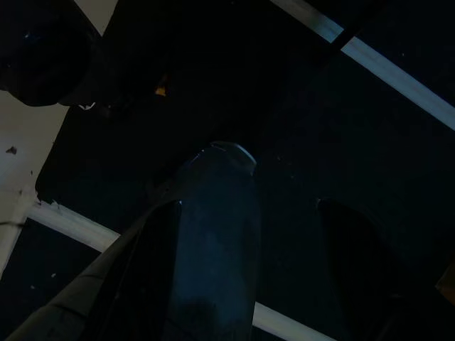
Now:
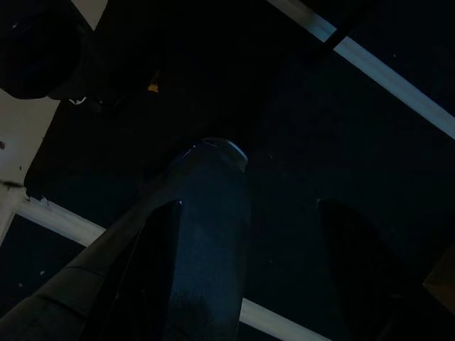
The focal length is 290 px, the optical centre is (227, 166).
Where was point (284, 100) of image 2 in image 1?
[292, 102]
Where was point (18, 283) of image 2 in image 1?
[30, 285]
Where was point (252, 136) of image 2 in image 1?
[259, 138]
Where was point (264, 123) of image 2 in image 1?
[271, 125]
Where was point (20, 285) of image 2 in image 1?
[32, 287]
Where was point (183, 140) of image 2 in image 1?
[190, 143]
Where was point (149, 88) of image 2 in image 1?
[157, 92]
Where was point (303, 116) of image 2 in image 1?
[311, 117]
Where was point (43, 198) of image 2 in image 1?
[54, 202]
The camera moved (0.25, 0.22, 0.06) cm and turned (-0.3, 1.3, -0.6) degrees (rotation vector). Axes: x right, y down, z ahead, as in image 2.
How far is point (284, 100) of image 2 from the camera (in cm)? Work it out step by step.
Same point in image 1: (292, 102)
Lens distortion: small
Without the rotation = (292, 102) rotated by (0.3, -1.3, 0.6) degrees = (286, 101)
Disparity in x = 286 − 284 = 2 px, too small to triangulate
Depth ≈ 61.9 cm
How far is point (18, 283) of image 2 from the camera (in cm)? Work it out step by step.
Same point in image 1: (30, 285)
Lens distortion: small
Without the rotation = (30, 285) rotated by (0.3, -1.3, 0.6) degrees = (19, 283)
Disparity in x = 19 − 18 = 1 px, too small to triangulate
Depth ≈ 73.6 cm
